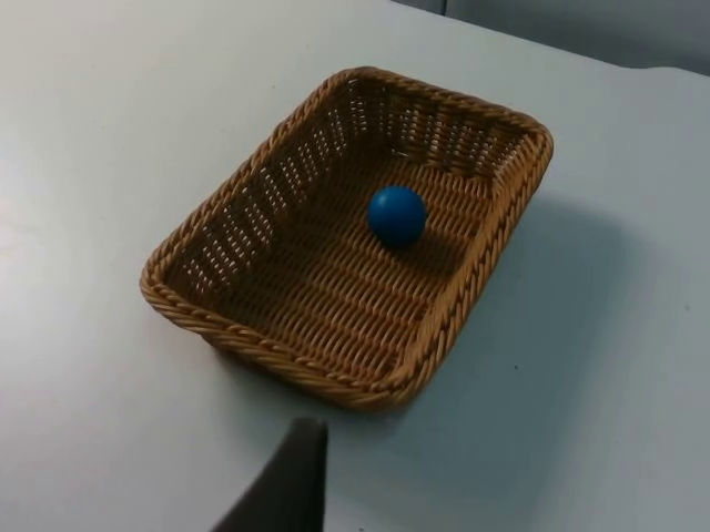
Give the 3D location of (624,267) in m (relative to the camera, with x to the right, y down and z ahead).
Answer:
(0.213, -0.014, 0.537)

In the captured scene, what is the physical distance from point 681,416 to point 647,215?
198 mm

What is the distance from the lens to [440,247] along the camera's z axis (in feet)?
1.753

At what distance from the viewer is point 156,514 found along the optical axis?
1.306 feet

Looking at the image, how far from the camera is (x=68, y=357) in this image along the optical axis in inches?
18.48

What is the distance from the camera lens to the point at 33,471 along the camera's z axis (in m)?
0.414

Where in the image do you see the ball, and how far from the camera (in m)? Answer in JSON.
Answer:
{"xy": [397, 214], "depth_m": 0.506}

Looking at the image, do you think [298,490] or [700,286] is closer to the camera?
[298,490]

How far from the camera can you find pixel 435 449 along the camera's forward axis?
0.429 m

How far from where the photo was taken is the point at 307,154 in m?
0.561

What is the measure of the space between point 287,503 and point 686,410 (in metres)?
0.435

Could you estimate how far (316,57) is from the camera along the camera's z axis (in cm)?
73.3

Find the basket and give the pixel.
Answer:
(221,310)

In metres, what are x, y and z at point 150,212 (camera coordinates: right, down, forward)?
(-0.170, -0.061, 0.567)

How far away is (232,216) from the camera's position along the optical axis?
0.495 metres

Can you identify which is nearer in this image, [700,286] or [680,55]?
[700,286]

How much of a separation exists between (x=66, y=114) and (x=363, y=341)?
39.1 cm

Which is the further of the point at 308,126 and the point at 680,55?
the point at 680,55

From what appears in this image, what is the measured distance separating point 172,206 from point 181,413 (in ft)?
0.667
